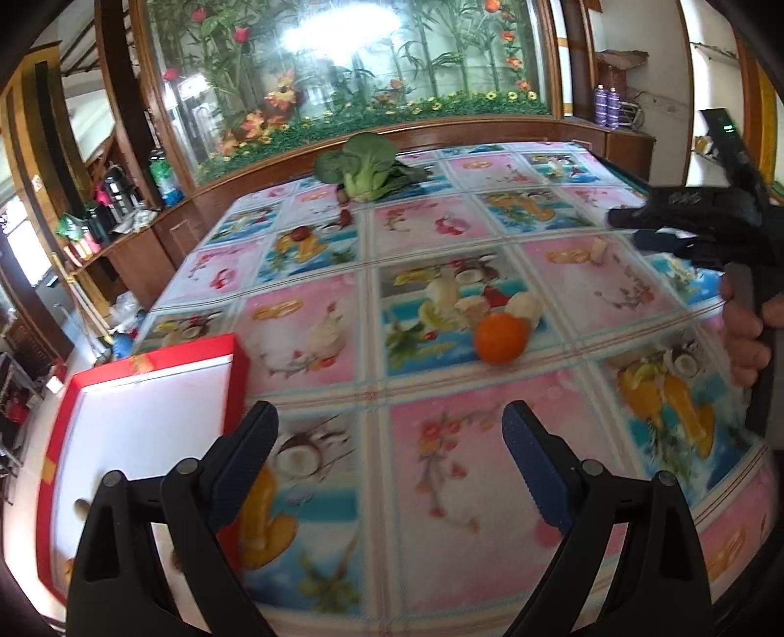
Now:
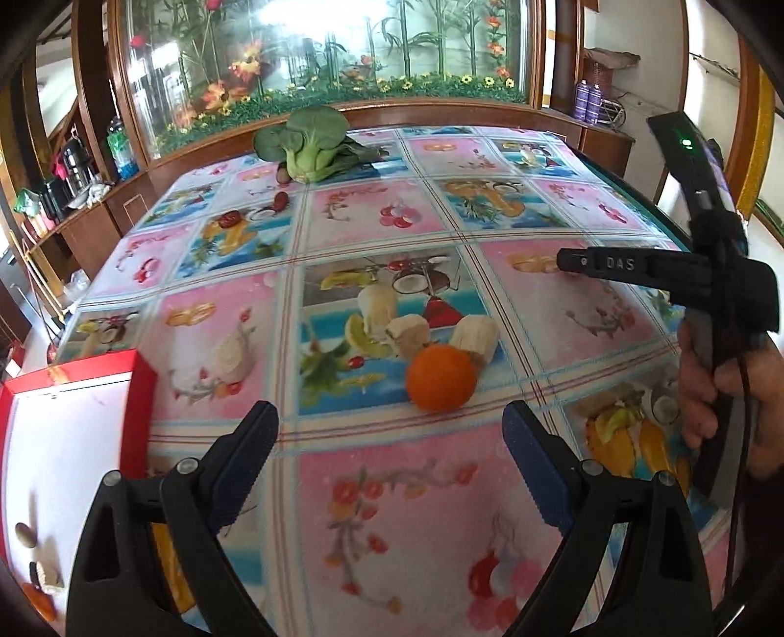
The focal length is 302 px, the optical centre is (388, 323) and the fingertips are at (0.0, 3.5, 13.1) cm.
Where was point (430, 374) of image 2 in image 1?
[493, 333]
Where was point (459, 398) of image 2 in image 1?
[516, 351]
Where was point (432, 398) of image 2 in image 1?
[495, 353]
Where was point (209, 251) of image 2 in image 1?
[285, 260]
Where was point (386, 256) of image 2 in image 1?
[445, 257]
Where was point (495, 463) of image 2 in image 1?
[547, 403]
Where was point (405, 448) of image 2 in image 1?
[477, 394]
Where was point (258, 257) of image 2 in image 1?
[334, 262]
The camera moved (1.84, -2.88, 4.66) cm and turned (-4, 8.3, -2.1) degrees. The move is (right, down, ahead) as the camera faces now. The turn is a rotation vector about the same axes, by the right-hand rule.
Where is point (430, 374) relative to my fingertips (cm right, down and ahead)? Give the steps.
Match in image 1: (493, 333)
Lens distortion: small
Corrected for the turn = (493, 333) rotated by (4, -8.3, 2.1) degrees = (446, 315)
Disparity in y = 315 - 374 = -59 px
Pixels from centre = 315 - 323 = -8 px
Depth = (focal length · move down - pixels from centre · move ahead) / disparity = (302 · (-2.88) - (-8) · 4.66) / (-59) = (-869.76 - (-37.28)) / (-59) = -832.48 / (-59) = 14.1 cm
Right of the camera = (x - centre x) · depth / focal length = (430 - 388) · 14.1 / 302 = 2.0 cm
Down from the camera = (y - centre y) · depth / focal length = (374 - 323) · 14.1 / 302 = 2.4 cm
From the fingertips = (right, down, depth) - fingertips = (2.0, 2.4, 14.1) - (0.0, 3.5, 13.1) = (2.0, -1.1, 1.0) cm
Would the fingertips close on that exact spot? maybe
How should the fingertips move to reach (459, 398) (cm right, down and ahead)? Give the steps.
Match in image 1: (516, 351)
Lens distortion: small
Corrected for the turn = (516, 351) rotated by (4, -8.3, 2.1) degrees = (466, 333)
Disparity in y = 333 - 398 = -65 px
Pixels from centre = 333 - 323 = 10 px
Depth = (focal length · move down - pixels from centre · move ahead) / disparity = (302 · (-2.88) - 10 · 4.66) / (-65) = (-869.76 - 46.6) / (-65) = -916.36 / (-65) = 14.1 cm
Right of the camera ≈ 3.5 cm
Down from the camera ≈ 3.7 cm
From the fingertips = (right, down, depth) - fingertips = (3.5, 3.7, 14.1) - (0.0, 3.5, 13.1) = (3.5, 0.2, 1.0) cm
Would the fingertips close on that exact spot? maybe
